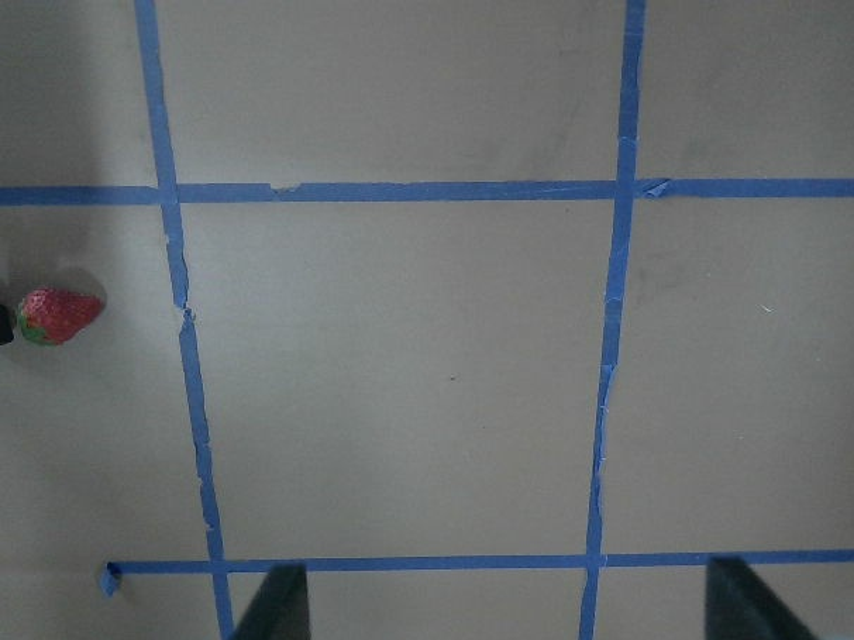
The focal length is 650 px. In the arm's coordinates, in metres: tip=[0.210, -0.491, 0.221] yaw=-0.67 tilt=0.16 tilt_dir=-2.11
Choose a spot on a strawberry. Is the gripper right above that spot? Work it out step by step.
Strawberry: pixel (54, 316)
Going straight down, the gripper lands at: (468, 341)
Offset right in the image ≈ -0.217 m
Offset up in the image ≈ 0.027 m
Image right, in the arm's axes = (cos(yaw), sin(yaw)) = (cos(-0.67), sin(-0.67)) = (0.784, -0.621)
Image up, in the arm's axes = (-sin(yaw), cos(yaw)) = (0.621, 0.784)
Move = offset right × image right + offset up × image up = -0.217 × (0.784, -0.621) + 0.027 × (0.621, 0.784) = (-0.153, 0.156) m
New position = tip + move = (0.210, -0.491) + (-0.153, 0.156) = (0.057, -0.335) m
Distance to move = √((-0.153)² + 0.156²) = 0.219 m
Lined up (within 0.02 m)? 0.219 ≥ 0.02, so no
